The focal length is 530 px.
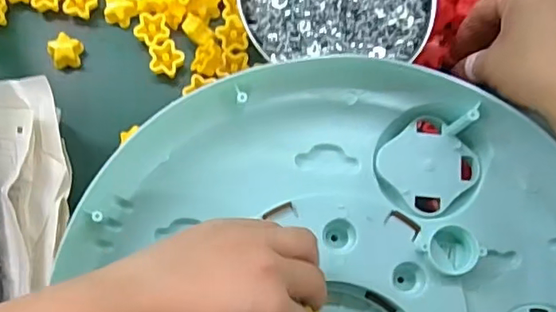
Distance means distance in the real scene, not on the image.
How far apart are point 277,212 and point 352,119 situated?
3.07 inches

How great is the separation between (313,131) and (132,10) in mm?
177

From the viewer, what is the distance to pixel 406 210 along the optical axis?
1.139ft

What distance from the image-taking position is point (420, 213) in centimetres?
34.7

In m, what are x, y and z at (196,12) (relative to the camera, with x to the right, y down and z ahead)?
(-0.064, -0.109, 0.415)

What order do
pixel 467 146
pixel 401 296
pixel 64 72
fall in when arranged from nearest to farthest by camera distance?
pixel 401 296, pixel 467 146, pixel 64 72

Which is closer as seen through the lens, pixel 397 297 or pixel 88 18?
pixel 397 297

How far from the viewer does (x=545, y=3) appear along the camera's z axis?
0.333 m

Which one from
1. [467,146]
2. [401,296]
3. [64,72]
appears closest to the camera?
[401,296]

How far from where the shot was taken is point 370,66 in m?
0.345

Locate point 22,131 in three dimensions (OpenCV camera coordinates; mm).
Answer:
(-177, -17, 354)

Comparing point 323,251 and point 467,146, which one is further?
point 467,146

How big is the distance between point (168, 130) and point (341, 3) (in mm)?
155

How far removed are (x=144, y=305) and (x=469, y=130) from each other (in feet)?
0.783

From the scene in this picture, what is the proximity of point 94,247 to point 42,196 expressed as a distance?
78mm

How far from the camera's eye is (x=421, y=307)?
0.329 m

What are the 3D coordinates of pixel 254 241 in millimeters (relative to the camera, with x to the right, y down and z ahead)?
(-12, 44, 264)

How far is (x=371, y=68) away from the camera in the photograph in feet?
1.132

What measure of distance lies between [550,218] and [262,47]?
0.216 m

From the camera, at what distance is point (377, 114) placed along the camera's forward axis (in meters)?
0.353

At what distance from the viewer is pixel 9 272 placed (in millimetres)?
353

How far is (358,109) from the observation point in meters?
0.352
